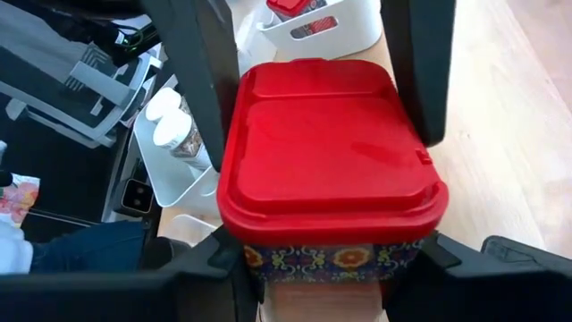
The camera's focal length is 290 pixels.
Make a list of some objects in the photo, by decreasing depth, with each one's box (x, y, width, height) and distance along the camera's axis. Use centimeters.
1. white plastic bin: [133, 106, 87, 112]; 36.2 cm
2. white-capped spice jar: [145, 88, 46, 35]; 33.8 cm
3. white plastic bin: [257, 0, 126, 60]; 32.4 cm
4. white-capped spice jar: [153, 108, 58, 63]; 30.1 cm
5. red-lidded container: [217, 59, 231, 233]; 5.8 cm

